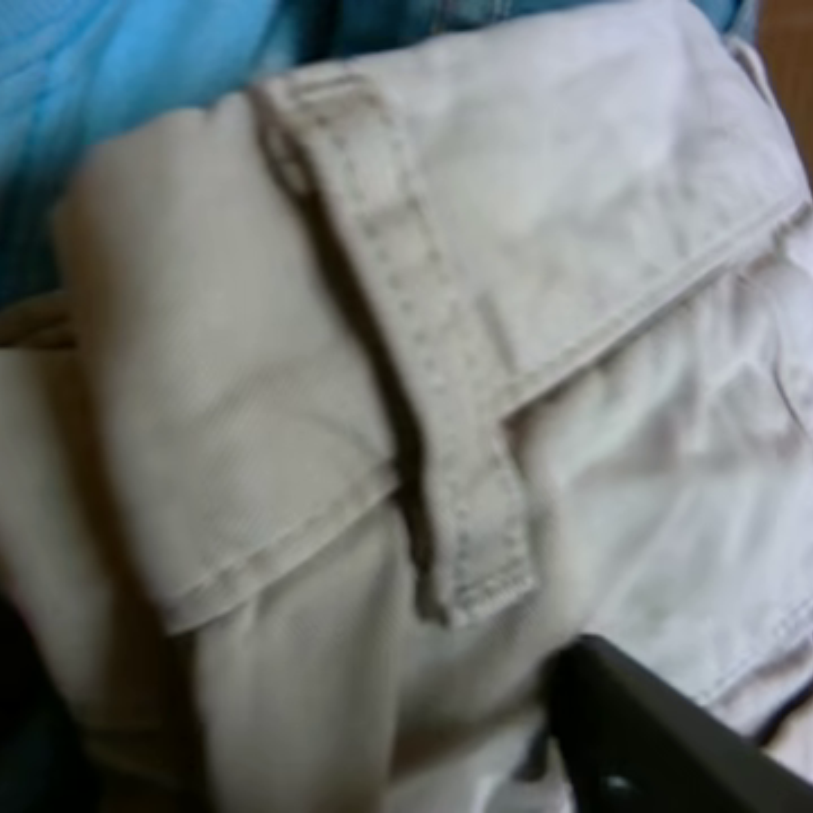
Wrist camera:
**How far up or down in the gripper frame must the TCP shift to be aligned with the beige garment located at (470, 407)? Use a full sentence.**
In the gripper's frame, the beige garment sits relative to its pointing line, up or down, at 0.043 metres up.

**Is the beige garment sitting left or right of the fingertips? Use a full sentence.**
To center on the beige garment, the arm must translate right.

